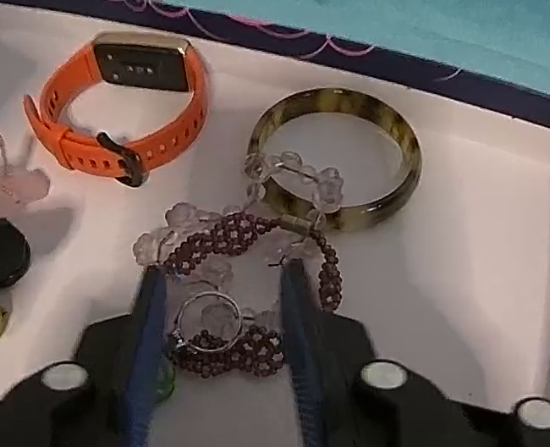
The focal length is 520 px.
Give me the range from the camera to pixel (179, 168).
roughly 7.2 in
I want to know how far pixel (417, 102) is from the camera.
roughly 7.3 in
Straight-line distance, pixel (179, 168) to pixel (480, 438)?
roughly 5.5 in
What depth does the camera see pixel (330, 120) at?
roughly 7.7 in
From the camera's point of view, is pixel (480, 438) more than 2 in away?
yes
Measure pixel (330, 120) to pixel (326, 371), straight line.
roughly 5.0 in
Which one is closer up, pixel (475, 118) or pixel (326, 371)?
pixel (326, 371)
